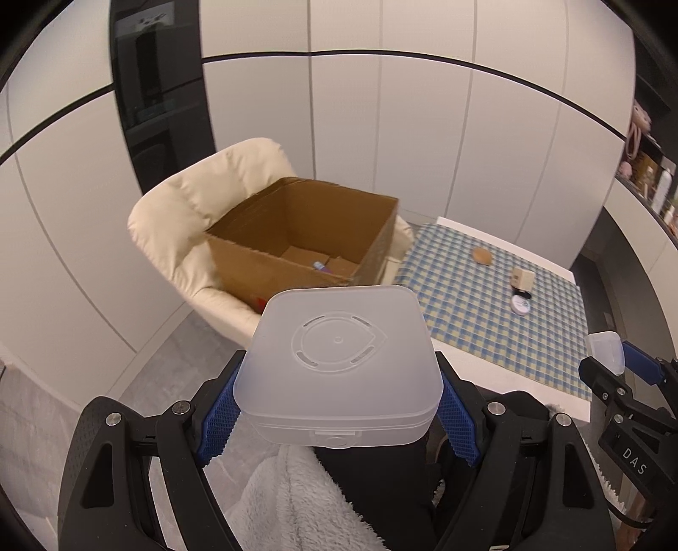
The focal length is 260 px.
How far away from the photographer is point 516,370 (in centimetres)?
43.4

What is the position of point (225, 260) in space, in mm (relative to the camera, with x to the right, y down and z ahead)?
(-210, -52, 455)

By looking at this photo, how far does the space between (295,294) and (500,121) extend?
54.73 inches

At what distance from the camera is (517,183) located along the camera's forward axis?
41.99 inches

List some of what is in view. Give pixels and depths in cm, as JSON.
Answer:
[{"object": "white round tin", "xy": [521, 304], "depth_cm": 53.2}, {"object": "blue checked cloth", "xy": [487, 305], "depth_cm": 55.2}, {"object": "armchair", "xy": [191, 221], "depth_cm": 51.7}, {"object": "square frosted white plastic box", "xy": [339, 360], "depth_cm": 10.0}, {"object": "open cardboard box", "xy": [305, 246], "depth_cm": 73.4}, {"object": "small beige box", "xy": [522, 279], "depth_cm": 54.3}]

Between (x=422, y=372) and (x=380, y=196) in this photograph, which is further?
(x=380, y=196)

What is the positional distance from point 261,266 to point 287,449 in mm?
283

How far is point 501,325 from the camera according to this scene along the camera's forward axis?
0.511 metres

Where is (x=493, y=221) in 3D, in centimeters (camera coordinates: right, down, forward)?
(90.3, -38.6, 129.0)

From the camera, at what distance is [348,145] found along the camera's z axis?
141.2 cm

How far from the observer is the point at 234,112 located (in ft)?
2.881

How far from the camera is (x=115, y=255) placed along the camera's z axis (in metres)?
0.659

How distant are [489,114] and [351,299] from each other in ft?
4.498

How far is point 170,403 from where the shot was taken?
31.58 inches

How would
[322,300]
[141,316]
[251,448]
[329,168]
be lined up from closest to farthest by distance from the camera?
[322,300]
[251,448]
[141,316]
[329,168]

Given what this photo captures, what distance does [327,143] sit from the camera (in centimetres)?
146.7

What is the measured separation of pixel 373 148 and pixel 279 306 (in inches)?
58.94

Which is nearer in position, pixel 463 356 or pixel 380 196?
pixel 463 356
